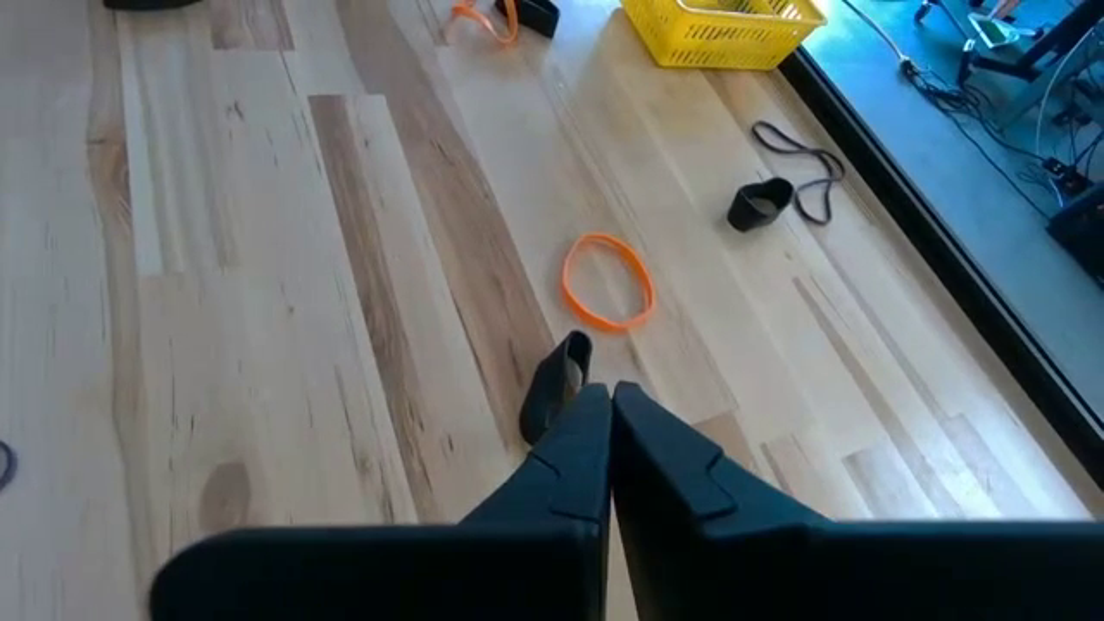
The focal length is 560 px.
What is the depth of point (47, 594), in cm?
18.1
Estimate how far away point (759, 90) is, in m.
0.480
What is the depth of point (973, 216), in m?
2.156
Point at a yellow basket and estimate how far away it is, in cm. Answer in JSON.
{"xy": [699, 33], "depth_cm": 42.6}
